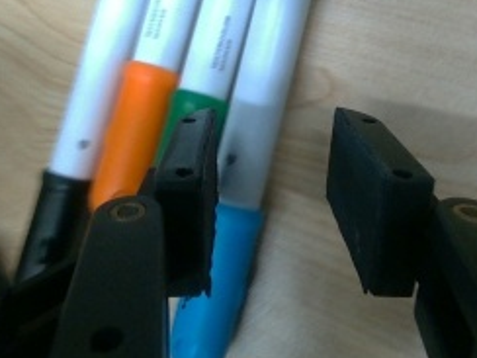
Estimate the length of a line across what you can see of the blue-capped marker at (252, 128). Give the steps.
True size ≈ 1.5 cm
Opposite edges: (225, 121), (279, 135)
Size in pixels = √((279 - 225)² + (135 - 121)²) = 56 px
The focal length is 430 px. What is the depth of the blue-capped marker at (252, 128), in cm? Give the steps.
Depth = focal length · true size / size in pixels = 430 · 1.5 / 56 = 11.5 cm
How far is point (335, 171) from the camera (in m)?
0.094
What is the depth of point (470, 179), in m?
0.108
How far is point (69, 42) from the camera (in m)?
0.149
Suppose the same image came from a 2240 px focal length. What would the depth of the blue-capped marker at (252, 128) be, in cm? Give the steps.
Depth = focal length · true size / size in pixels = 2240 · 1.5 / 56 = 60.0 cm
